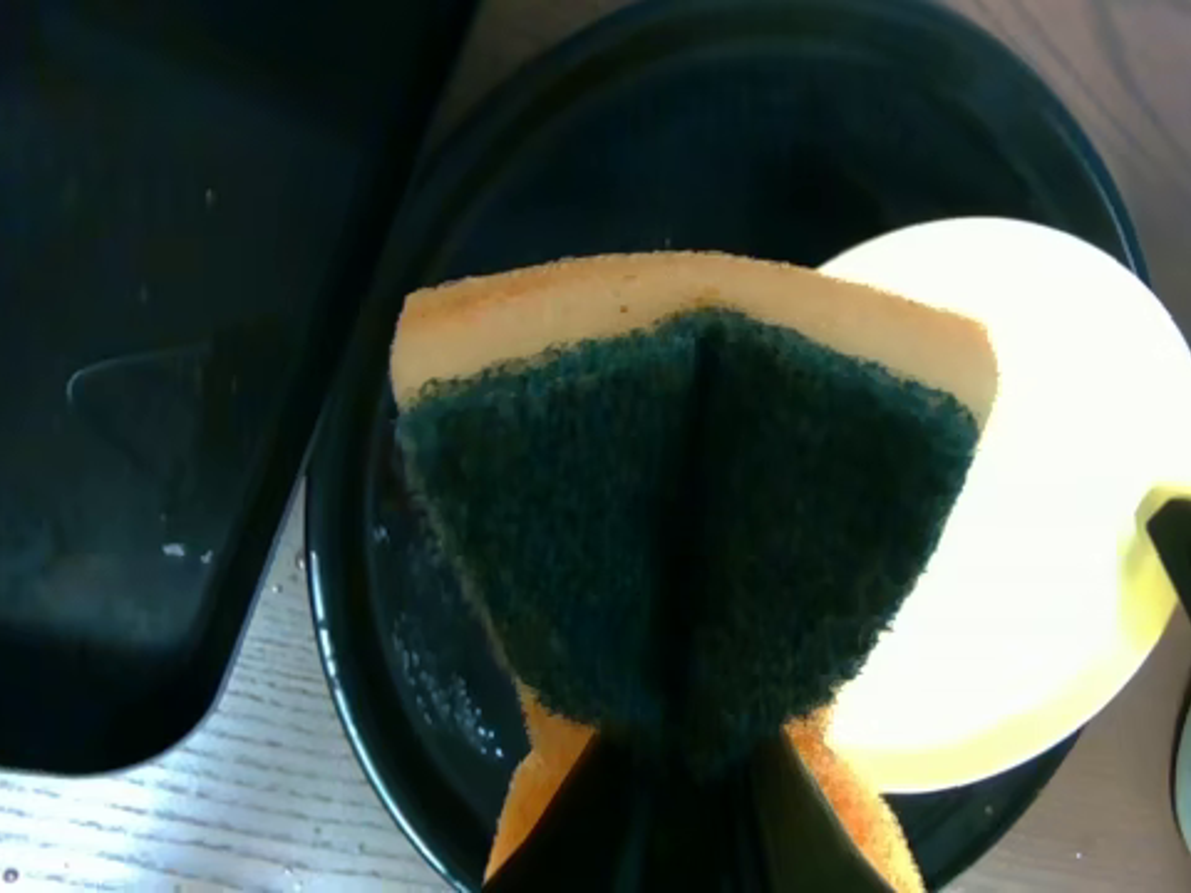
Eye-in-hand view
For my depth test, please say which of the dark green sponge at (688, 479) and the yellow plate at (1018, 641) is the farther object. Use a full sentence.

Checking the dark green sponge at (688, 479) against the yellow plate at (1018, 641), the farther from the camera turns out to be the yellow plate.

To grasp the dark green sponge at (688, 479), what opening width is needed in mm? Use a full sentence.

Width-wise, the dark green sponge at (688, 479) comes in at 44 mm.

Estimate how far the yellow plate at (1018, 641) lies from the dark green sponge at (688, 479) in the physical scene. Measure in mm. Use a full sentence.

The actual distance between the dark green sponge at (688, 479) and the yellow plate at (1018, 641) is close to 262 mm.

